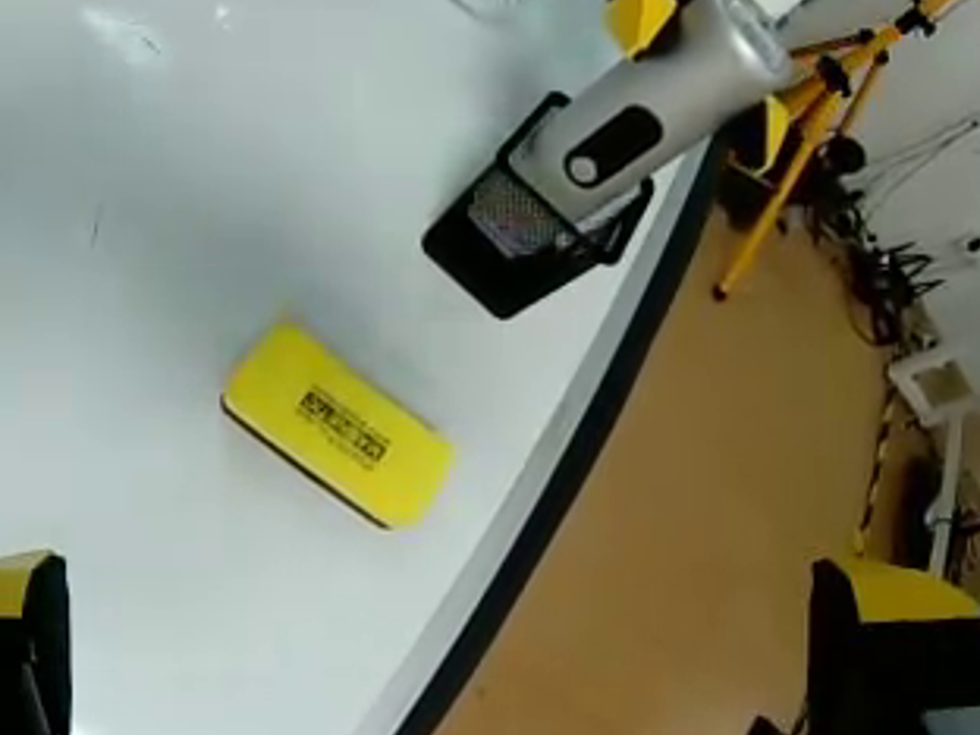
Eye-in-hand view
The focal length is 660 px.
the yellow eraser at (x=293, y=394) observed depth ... 12 inches
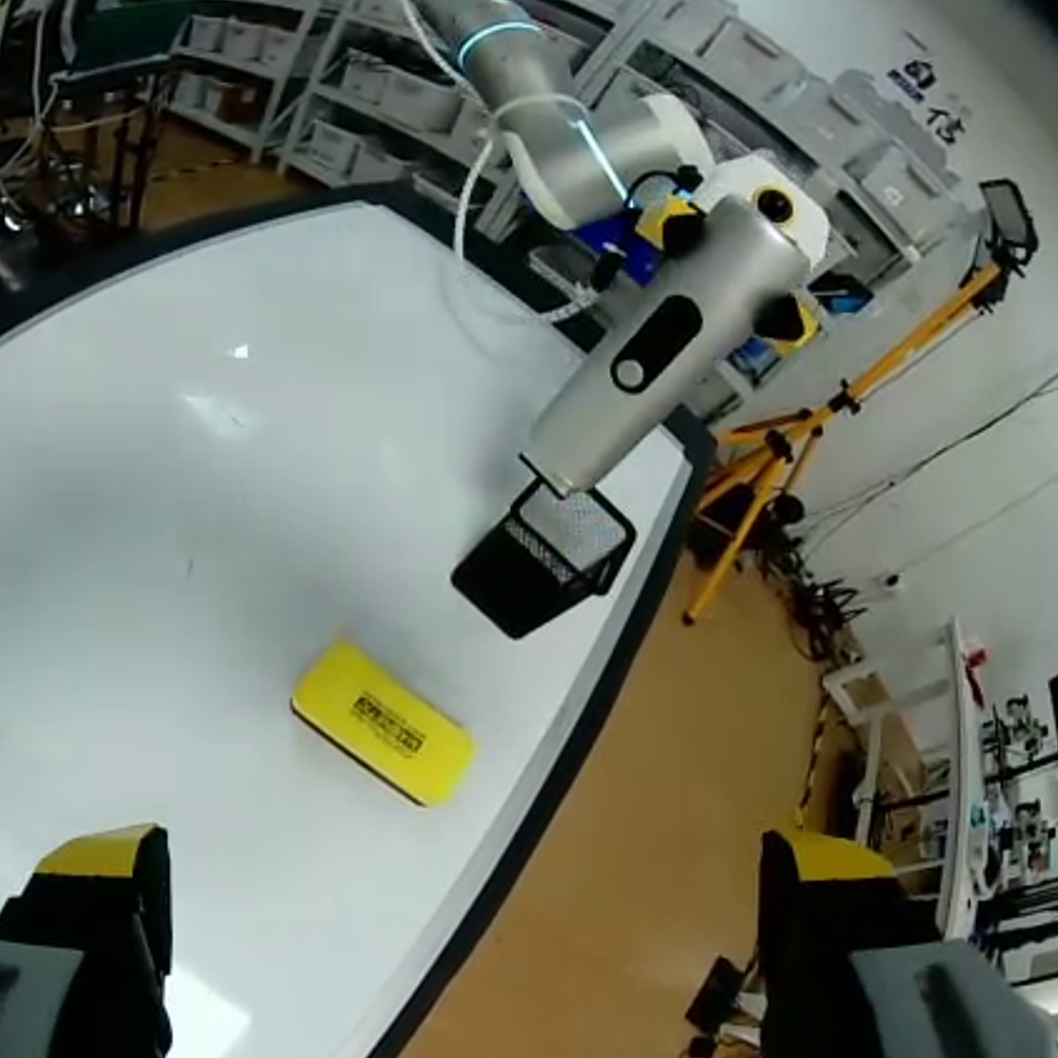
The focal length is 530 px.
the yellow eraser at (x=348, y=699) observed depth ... 12 inches
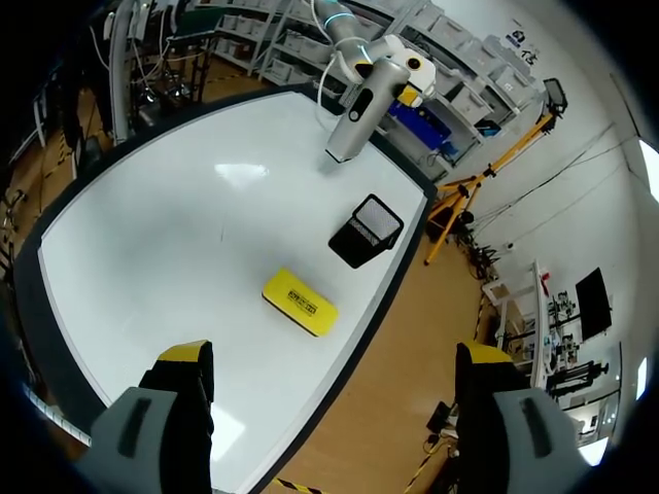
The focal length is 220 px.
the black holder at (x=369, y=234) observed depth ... 12 inches
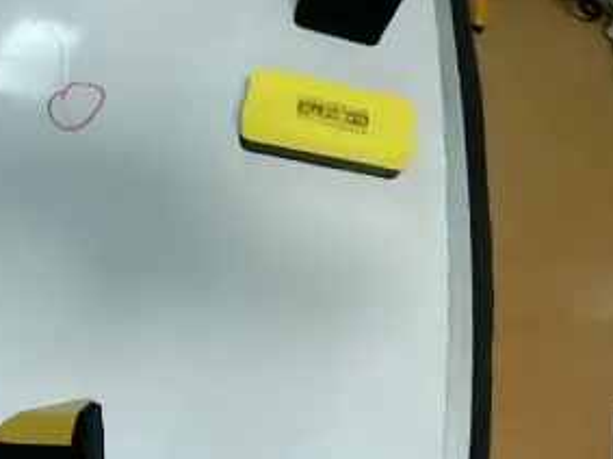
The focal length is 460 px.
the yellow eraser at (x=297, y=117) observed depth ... 11 inches
